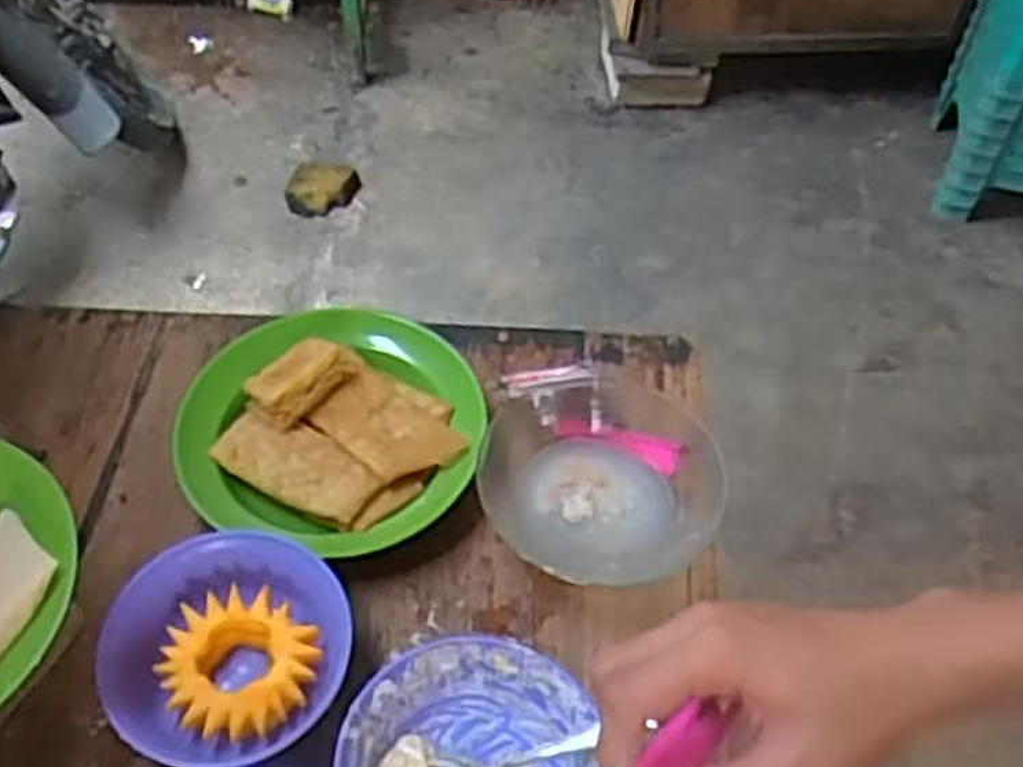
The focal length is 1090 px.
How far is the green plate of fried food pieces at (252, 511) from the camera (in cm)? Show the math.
Edge pixels: (170, 435), (486, 435)
True size ≈ 22.3 cm
Size in pixels = 486 - 170 = 316 px
Distance from the camera = focal length × true size / size in pixels = 1090 × 22.3 / 316 = 76.9 cm
